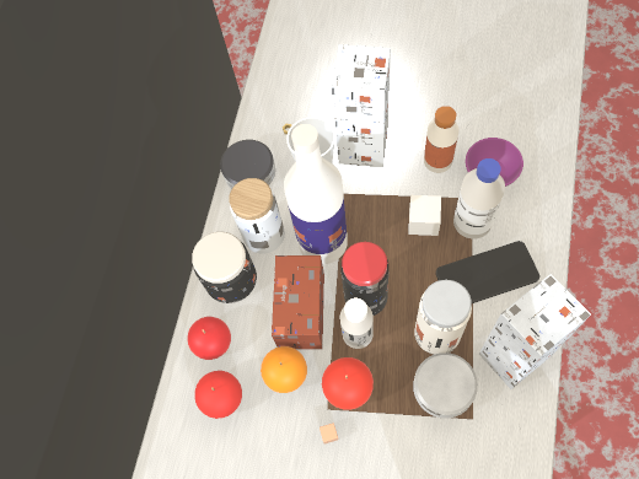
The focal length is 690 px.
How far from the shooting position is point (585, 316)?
0.793m

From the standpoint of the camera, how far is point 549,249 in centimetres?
103.0

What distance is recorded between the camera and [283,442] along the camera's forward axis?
0.944 meters

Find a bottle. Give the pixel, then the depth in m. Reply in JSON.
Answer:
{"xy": [479, 199], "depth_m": 0.938}

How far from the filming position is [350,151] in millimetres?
1076

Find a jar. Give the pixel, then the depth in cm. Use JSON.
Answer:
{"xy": [365, 275], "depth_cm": 88.2}

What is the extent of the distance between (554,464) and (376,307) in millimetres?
953

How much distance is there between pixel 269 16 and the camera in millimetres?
1250

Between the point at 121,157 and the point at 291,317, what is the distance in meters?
0.584

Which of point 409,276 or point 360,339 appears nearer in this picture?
point 360,339

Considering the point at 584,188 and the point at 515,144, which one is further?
the point at 584,188

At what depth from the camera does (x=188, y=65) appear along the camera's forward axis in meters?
1.603

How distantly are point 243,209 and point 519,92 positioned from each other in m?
0.518

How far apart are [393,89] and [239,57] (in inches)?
46.14

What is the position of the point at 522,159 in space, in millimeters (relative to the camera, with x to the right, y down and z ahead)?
(311, -123, 1059)

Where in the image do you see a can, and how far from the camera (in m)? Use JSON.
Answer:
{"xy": [247, 162], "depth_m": 1.090}

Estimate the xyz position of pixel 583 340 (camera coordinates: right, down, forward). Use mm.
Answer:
(681, 262, 1773)

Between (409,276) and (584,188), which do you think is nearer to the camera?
(409,276)

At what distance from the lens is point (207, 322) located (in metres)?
0.967

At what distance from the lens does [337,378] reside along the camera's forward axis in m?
0.910
